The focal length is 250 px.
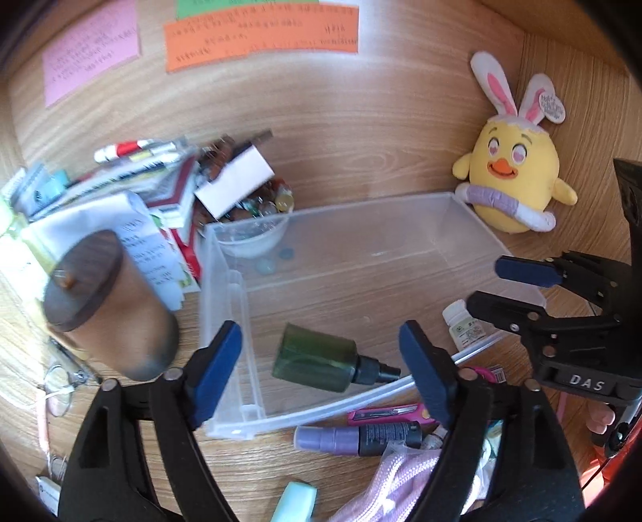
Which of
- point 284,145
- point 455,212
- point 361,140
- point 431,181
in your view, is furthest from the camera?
point 431,181

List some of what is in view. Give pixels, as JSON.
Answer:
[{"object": "clear bin", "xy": [450, 225]}]

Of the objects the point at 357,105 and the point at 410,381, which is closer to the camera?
the point at 410,381

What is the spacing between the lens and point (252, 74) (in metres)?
0.200

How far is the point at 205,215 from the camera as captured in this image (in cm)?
23.2

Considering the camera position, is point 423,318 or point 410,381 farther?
point 423,318

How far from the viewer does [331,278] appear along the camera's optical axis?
0.256m

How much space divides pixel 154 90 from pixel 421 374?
324 mm

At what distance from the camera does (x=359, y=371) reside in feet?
0.494

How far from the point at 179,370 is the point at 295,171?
0.276 m

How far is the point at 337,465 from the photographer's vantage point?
13.5cm

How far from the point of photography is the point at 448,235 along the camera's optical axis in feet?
0.858

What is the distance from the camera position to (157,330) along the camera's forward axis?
0.164m

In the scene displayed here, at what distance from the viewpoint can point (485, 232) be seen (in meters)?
0.202

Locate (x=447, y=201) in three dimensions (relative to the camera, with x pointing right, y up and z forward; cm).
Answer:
(14.3, 6.6, 24.6)

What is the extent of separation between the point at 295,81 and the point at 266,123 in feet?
0.194

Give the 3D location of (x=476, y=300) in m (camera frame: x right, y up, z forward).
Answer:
(0.097, -0.026, 0.131)

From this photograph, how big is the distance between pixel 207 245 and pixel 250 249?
55 mm
